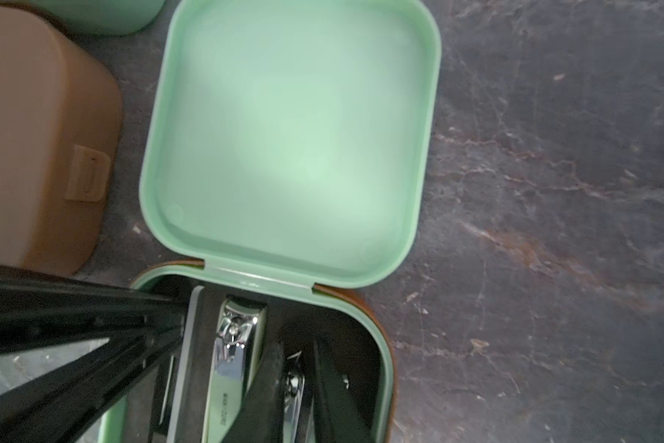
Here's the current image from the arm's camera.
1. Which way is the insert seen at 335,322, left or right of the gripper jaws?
Compared with the jaws, the insert seen at 335,322 is off to the right.
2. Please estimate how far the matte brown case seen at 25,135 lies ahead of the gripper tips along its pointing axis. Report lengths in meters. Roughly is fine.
The fingertips would come level with the matte brown case seen at 25,135 after a forward move of 0.03 meters.
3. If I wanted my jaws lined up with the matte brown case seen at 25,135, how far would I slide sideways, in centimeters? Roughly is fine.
Compared with the fingertips, the matte brown case seen at 25,135 sits off to the side by 11 centimeters left.
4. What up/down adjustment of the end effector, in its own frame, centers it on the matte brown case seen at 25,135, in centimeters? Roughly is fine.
For the arm to point straight at the matte brown case seen at 25,135, its up/down shift in the end effector's frame is 7 centimeters up.
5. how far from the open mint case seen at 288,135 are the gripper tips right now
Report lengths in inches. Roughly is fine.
The gap between the jaw tips and the open mint case seen at 288,135 is about 3 inches.
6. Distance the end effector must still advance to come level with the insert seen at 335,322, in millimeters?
To be level with the insert seen at 335,322, the gripper must still advance 14 millimeters.
